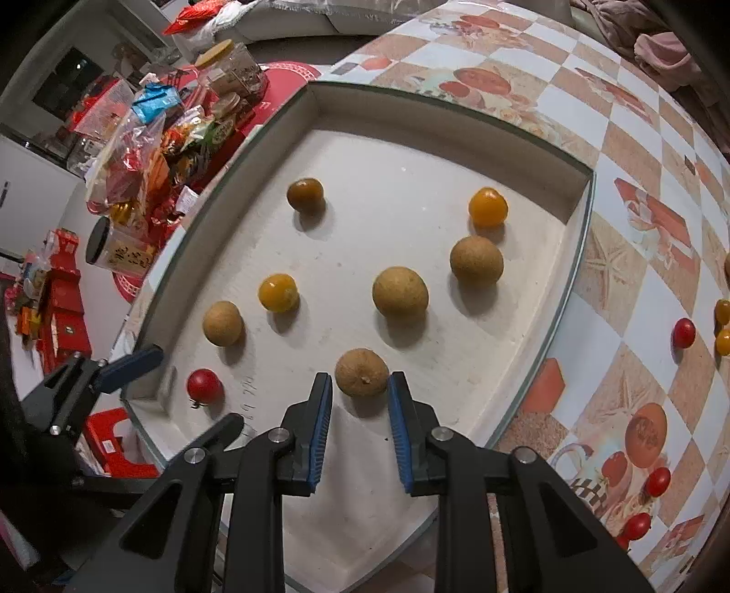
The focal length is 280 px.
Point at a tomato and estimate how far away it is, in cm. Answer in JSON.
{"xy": [204, 385], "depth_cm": 14.6}
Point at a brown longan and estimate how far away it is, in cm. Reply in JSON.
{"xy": [361, 371], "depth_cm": 11.9}
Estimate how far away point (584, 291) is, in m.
0.122
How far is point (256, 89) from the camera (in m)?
0.484
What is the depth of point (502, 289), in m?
0.134
